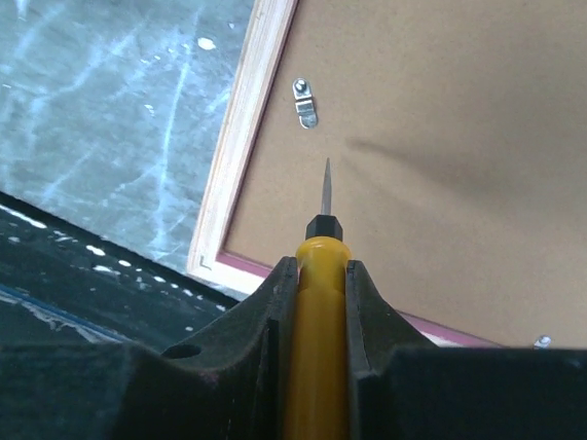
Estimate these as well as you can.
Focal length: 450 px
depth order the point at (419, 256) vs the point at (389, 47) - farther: point at (419, 256)
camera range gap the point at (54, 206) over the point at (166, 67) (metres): 0.050
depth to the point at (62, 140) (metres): 0.252
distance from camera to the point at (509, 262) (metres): 0.233
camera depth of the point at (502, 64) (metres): 0.186
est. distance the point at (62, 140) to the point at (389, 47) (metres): 0.180
